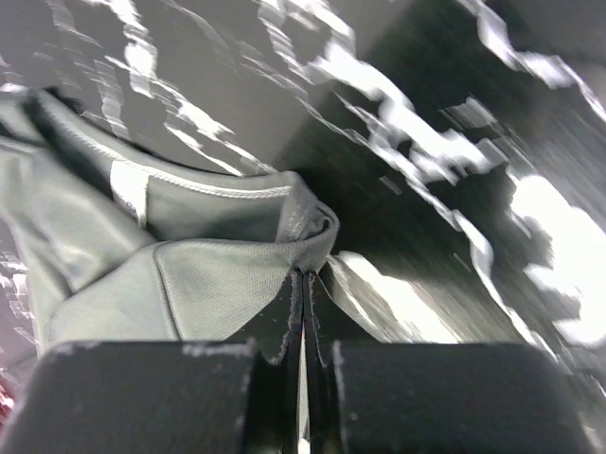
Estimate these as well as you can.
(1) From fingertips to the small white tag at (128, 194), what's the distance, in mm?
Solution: 107
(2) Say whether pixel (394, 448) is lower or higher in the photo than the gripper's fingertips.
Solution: lower
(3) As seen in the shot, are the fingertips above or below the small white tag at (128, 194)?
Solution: below
